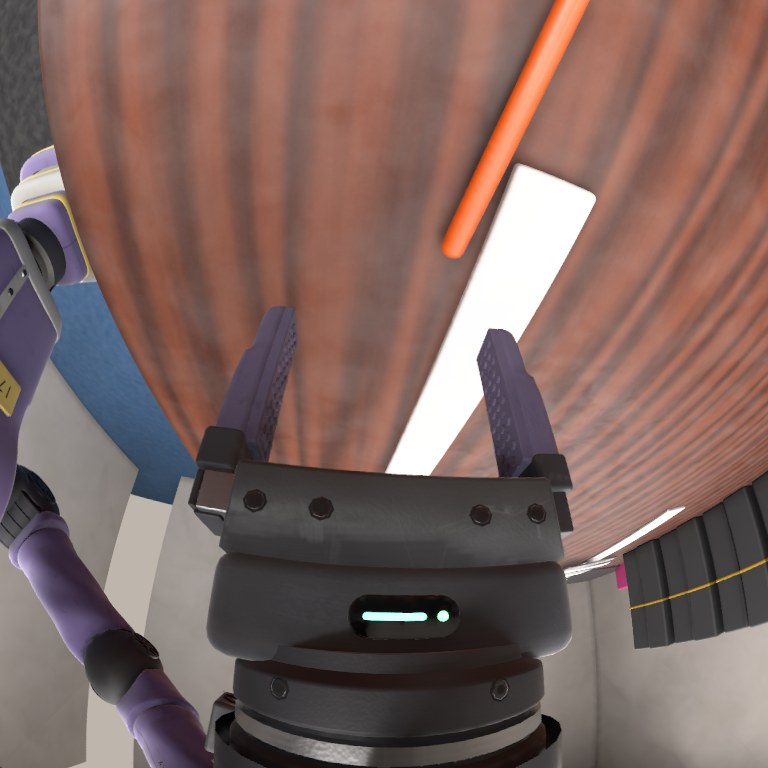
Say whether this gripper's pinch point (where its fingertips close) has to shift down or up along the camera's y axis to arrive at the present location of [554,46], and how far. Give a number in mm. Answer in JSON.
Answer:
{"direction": "up", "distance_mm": 123}

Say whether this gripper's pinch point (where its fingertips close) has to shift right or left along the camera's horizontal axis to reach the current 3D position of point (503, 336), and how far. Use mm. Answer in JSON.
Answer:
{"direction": "right", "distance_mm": 40}

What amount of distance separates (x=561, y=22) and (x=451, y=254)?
0.135 meters

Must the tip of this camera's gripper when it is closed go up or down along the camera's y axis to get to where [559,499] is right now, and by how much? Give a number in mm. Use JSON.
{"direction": "down", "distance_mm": 48}

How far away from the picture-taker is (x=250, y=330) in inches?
9.70

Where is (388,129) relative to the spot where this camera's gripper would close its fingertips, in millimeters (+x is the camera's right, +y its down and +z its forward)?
(-1, -102, 11)

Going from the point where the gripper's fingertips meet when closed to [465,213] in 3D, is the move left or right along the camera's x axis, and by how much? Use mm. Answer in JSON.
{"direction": "right", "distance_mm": 38}

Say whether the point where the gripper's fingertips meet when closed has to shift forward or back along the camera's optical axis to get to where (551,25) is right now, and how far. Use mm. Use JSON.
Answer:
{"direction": "back", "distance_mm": 46}

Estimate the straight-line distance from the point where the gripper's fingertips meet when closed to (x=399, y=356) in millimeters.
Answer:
134

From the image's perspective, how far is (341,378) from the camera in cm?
28.5

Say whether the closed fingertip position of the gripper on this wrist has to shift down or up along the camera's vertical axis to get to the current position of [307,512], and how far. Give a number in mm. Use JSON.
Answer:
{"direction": "down", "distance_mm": 43}

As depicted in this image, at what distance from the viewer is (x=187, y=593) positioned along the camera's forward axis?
6.451 ft

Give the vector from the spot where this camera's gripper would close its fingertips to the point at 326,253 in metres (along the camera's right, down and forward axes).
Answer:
(-0.036, -0.057, 0.068)

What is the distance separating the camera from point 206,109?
0.126m

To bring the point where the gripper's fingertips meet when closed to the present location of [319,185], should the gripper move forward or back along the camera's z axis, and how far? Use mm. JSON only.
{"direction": "forward", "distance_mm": 35}

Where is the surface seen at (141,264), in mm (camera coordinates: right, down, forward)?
(-167, -82, 198)

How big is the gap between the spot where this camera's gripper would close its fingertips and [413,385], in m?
0.162

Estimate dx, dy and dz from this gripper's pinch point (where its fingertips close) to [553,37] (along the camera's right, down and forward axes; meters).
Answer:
(0.068, -0.126, -0.042)
